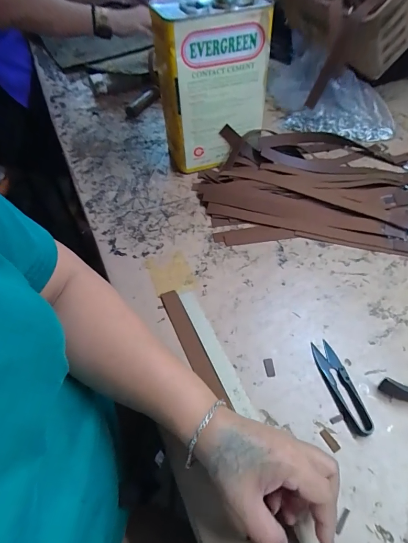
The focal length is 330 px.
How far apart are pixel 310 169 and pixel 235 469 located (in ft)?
1.540

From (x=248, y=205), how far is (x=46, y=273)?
0.323m

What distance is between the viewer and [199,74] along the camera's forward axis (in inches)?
18.56

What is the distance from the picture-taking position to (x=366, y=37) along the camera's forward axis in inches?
21.60

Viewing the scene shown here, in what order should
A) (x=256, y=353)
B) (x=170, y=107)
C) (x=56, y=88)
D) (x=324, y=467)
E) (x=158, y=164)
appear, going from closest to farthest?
(x=324, y=467) → (x=256, y=353) → (x=170, y=107) → (x=158, y=164) → (x=56, y=88)

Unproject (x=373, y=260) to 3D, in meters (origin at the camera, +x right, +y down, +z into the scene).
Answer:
(0.227, -0.015, 0.442)

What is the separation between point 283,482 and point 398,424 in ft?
0.477

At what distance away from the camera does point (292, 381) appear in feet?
1.133

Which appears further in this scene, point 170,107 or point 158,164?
point 158,164

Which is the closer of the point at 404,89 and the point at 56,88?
the point at 404,89

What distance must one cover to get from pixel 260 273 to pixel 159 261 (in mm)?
139

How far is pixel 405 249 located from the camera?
44.6cm

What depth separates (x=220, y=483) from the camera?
0.817 feet

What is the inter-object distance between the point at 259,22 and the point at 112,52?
69.6 cm

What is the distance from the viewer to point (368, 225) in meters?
0.469

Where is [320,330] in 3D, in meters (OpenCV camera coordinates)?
(0.134, 0.068, 0.380)

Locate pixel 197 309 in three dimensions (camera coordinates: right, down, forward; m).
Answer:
(-0.008, 0.046, 0.406)

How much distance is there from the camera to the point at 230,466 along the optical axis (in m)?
0.248

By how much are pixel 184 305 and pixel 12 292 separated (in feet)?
0.759

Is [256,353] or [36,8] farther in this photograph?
[36,8]

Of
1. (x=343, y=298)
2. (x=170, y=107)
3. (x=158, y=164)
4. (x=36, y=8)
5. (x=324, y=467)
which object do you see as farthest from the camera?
(x=36, y=8)

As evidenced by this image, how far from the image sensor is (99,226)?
1.691 feet

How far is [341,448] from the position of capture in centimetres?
30.7
